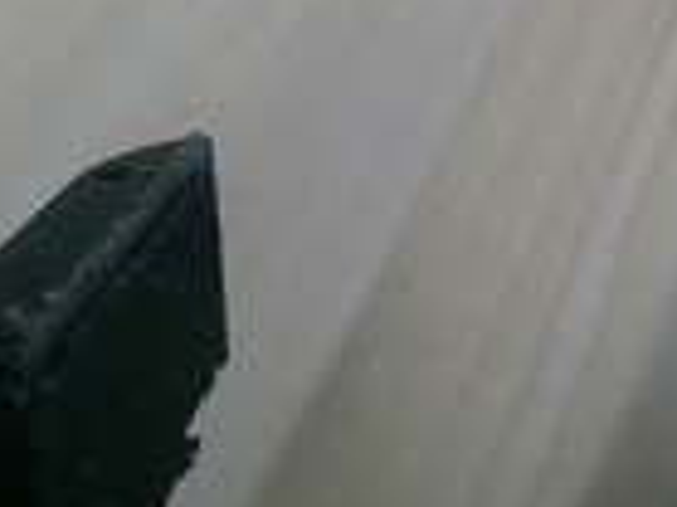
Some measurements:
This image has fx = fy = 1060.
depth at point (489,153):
14 centimetres
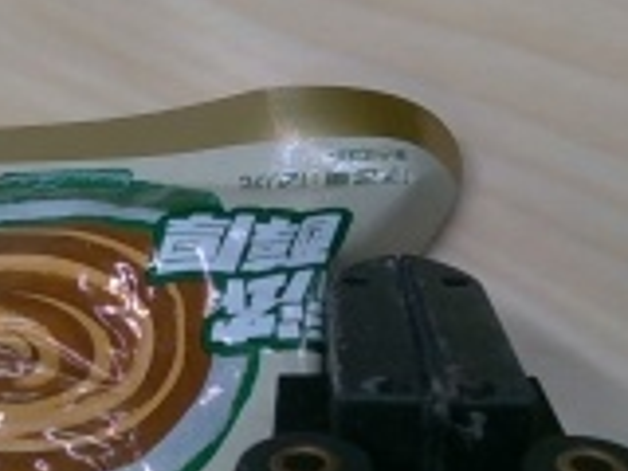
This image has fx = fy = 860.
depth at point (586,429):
12 centimetres
